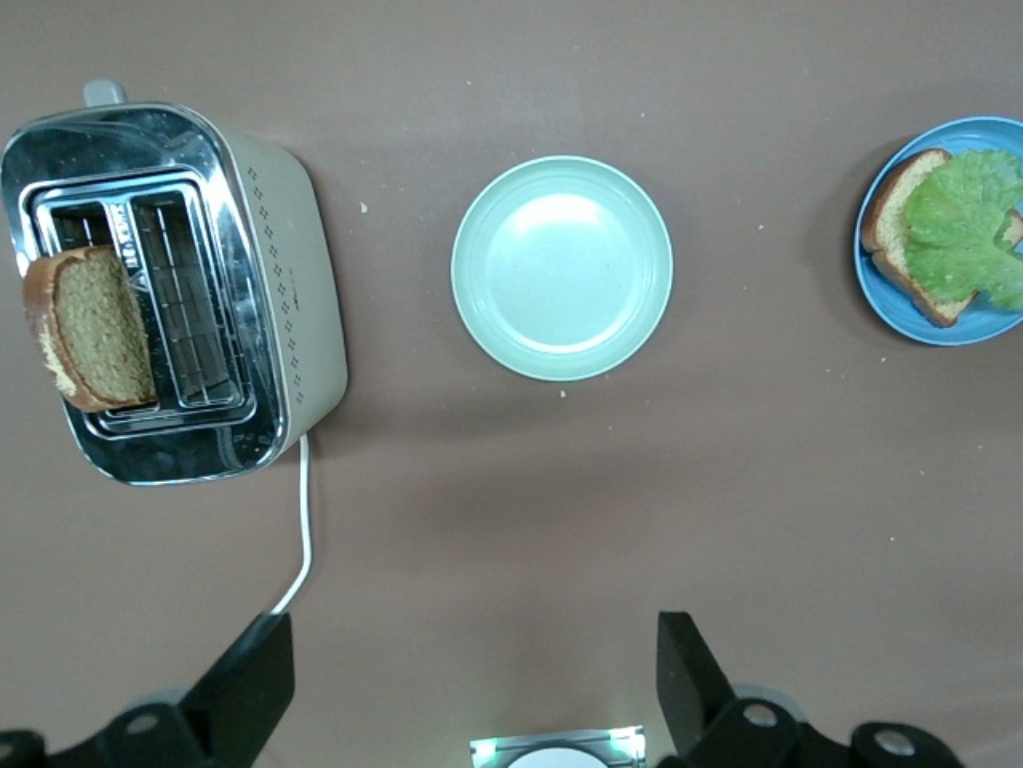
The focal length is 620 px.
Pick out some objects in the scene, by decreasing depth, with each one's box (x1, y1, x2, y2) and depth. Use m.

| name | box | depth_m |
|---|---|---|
| blue plate | [854, 117, 1023, 346] | 0.573 |
| blue plate | [451, 157, 673, 381] | 0.572 |
| bread slice | [860, 149, 1023, 328] | 0.534 |
| green lettuce leaf | [905, 150, 1023, 310] | 0.518 |
| silver toaster | [0, 82, 347, 485] | 0.393 |
| bread slice | [22, 246, 157, 413] | 0.383 |

